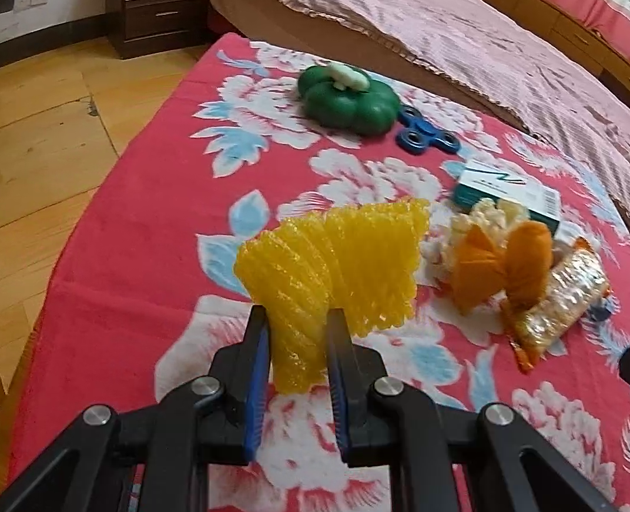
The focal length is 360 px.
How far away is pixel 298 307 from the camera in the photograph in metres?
0.105

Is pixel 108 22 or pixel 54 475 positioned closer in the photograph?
pixel 54 475

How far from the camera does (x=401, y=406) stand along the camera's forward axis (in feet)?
0.238

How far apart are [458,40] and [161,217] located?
941mm

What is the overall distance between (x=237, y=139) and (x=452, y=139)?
202 mm

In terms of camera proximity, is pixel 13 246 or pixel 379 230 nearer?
pixel 379 230

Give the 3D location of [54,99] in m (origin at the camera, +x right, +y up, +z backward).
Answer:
(-0.961, 0.557, -0.981)

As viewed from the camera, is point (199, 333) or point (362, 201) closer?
point (199, 333)

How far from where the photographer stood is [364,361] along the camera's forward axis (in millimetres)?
92

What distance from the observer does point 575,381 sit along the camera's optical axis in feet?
0.643

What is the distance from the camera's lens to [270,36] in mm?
1077

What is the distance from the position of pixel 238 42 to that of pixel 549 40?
3.011m

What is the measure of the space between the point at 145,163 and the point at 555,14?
3242 millimetres

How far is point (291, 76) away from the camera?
32.0cm

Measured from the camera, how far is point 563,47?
6.597ft

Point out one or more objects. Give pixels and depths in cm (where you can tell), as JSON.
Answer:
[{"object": "green pumpkin-shaped toy", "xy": [346, 100], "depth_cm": 26.7}, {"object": "yellow foam fruit net", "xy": [337, 271]}, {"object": "green-white box", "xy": [507, 194]}, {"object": "blue fidget spinner", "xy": [424, 136], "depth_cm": 30.1}, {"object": "bed", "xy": [424, 7]}, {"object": "red floral table", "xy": [143, 260], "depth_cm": 17.3}]

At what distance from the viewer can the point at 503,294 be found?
0.223 m

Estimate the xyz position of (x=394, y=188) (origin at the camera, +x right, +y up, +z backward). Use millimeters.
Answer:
(58, 48, -256)
